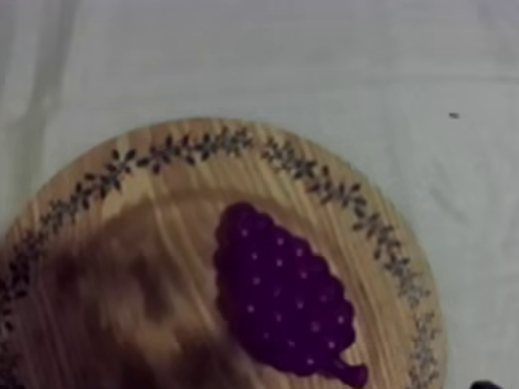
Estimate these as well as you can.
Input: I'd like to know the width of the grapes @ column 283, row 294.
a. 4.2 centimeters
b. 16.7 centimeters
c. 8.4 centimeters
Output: c
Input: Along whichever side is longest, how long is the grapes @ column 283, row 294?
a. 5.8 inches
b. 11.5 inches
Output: a
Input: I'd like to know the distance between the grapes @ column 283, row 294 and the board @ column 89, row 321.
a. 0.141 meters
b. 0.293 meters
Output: a
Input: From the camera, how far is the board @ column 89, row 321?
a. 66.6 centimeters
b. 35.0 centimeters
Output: b
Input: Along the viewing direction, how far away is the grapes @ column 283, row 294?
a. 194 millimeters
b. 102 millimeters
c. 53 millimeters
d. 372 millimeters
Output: d
